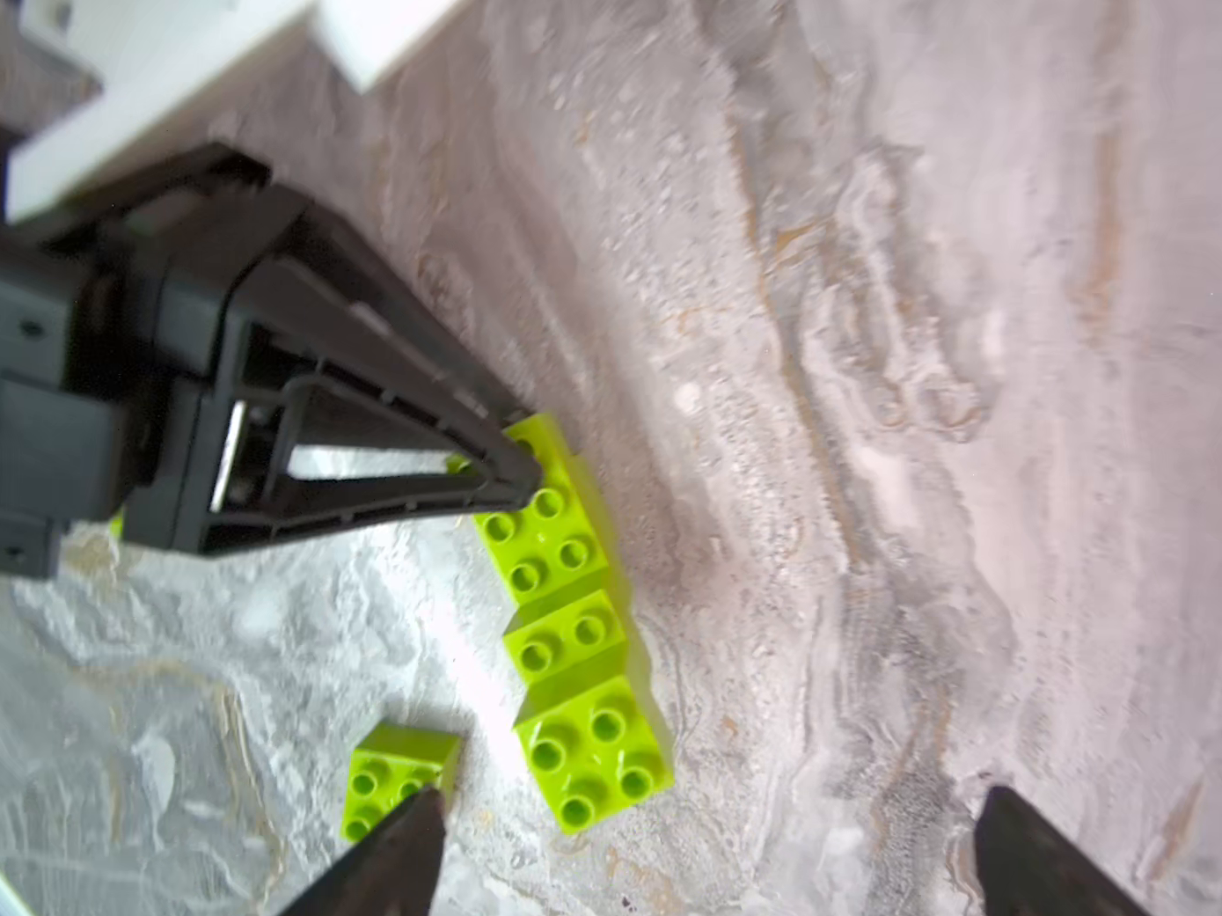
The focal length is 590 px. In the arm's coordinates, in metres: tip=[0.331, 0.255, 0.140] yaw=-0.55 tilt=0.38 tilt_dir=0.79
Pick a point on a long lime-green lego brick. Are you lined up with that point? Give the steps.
Long lime-green lego brick: pixel (590, 722)
Spot straight below the gripper: (671, 593)
Error right in the picture ~ -0.023 m
Error up in the picture ~ -0.008 m
Picture right, in the arm's axes = (cos(yaw), sin(yaw)) = (cos(-0.55), sin(-0.55)) = (0.853, -0.523)
Picture up, in the arm's axes = (-sin(yaw), cos(yaw)) = (0.523, 0.853)
Move = error right * picture right + error up * picture up = -0.023 * (0.853, -0.523) + (-0.008) * (0.523, 0.853) = (-0.024, 0.005) m
New position = tip + move = (0.331, 0.255) + (-0.024, 0.005) = (0.307, 0.260) m
Length of the move = sqrt((-0.024)**2 + 0.005**2) = 0.025 m
Lined up (within 0.02 m)? 0.025 >= 0.02, so no
